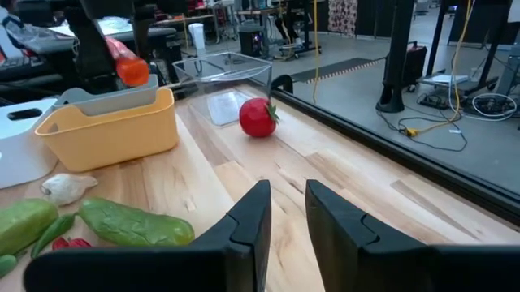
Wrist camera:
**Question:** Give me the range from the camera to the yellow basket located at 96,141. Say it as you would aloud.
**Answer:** forty centimetres

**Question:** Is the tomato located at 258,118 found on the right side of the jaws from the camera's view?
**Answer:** no

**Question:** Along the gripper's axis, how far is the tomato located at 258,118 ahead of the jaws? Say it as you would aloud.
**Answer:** thirty-four centimetres

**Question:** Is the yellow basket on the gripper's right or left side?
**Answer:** left

